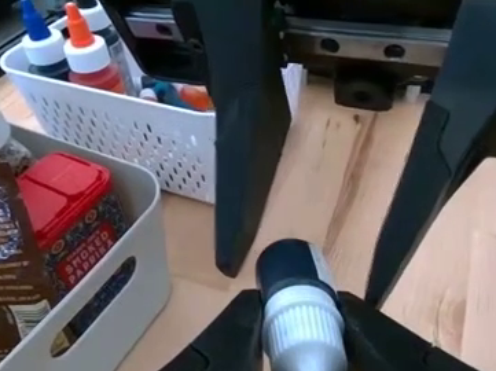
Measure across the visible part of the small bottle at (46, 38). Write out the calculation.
True size ≈ 2.9 cm
Edge pixels: (21, 43), (62, 35)
Size in pixels = √((62 - 21)² + (43 - 35)²) = 42 px
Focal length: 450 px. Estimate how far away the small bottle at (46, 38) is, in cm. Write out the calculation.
Distance from the camera = focal length · true size / size in pixels = 450 · 2.9 / 42 = 31.1 cm
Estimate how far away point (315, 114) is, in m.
0.400
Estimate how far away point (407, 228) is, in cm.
10.5
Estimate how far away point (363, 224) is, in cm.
31.2
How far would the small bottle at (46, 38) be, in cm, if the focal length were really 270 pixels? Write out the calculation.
Distance from the camera = focal length · true size / size in pixels = 270 · 2.9 / 42 = 18.6 cm
